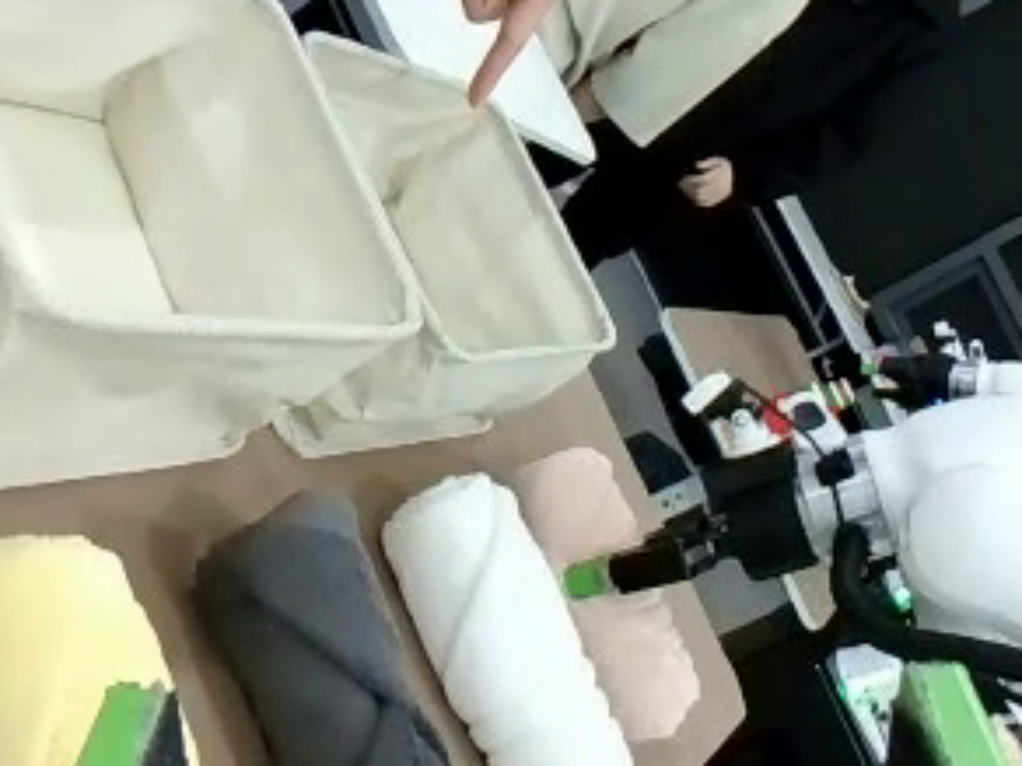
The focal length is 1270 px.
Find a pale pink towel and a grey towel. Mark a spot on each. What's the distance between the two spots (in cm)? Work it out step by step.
Pale pink towel: pixel (575, 519), depth ≈ 90.4 cm
Grey towel: pixel (288, 596), depth ≈ 53.4 cm
Offset across the image ≈ 13.9 cm
Depth offset = 90.4 - 53.4 = 37.0 cm
Straight-line distance = √(offset across the image² + depth offset²) = √(13.9² + 37.0²) = 39.5 cm
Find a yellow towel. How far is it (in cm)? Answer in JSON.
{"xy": [40, 624], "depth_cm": 40.1}
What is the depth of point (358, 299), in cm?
62.6
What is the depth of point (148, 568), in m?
0.552
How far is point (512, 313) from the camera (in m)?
0.928
